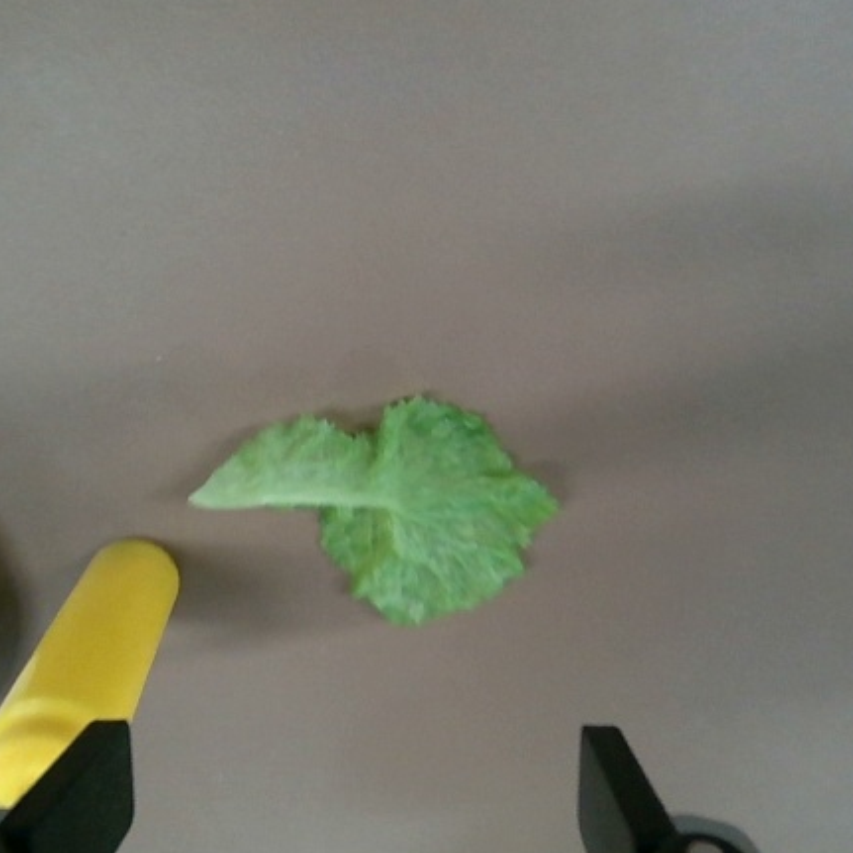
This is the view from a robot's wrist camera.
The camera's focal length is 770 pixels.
1. Picture-wise, is the yellow squeeze bottle at x=80, y=669 up or down from the ruffled green lettuce leaf at x=396, y=505?
down
2. Are the fingertips left or right of the yellow squeeze bottle at x=80, y=669 from this viewpoint?
right
3. Is the ruffled green lettuce leaf at x=396, y=505 to the left or right of the yellow squeeze bottle at x=80, y=669 in the image?
right
